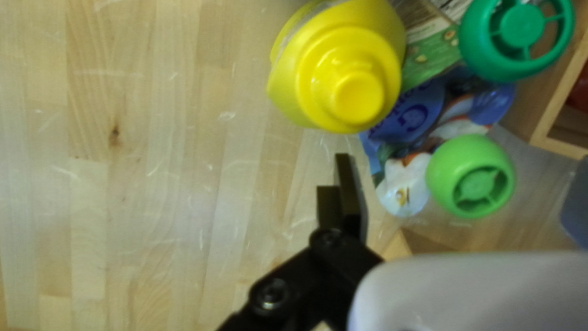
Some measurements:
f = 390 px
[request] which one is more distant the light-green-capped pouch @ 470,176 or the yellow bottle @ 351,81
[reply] the light-green-capped pouch
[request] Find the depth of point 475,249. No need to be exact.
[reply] 34 cm
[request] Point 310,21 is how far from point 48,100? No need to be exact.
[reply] 22 cm
